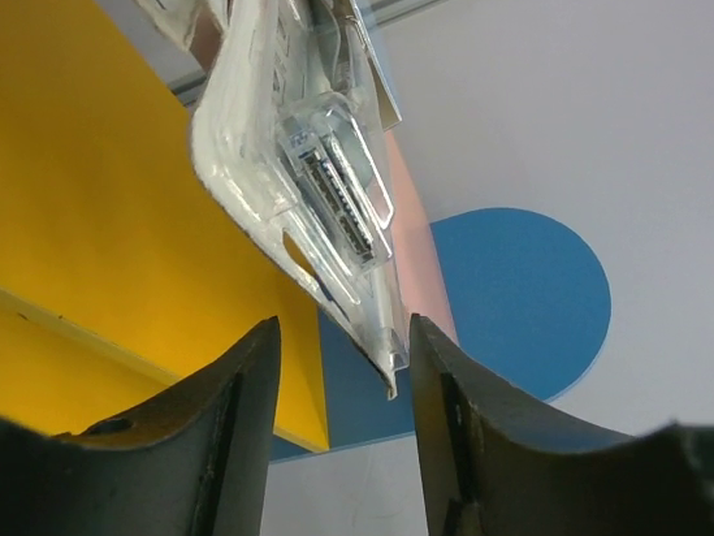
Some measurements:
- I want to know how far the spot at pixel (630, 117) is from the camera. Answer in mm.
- Depth: 574 millimetres.
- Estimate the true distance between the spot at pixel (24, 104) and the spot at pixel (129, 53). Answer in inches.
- I get 4.3 inches.
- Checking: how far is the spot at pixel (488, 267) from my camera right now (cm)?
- It's about 47.6 centimetres away.
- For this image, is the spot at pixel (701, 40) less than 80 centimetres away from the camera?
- Yes
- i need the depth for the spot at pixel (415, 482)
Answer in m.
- About 0.661 metres from the camera.
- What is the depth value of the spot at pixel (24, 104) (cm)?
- Around 21.8 centimetres.
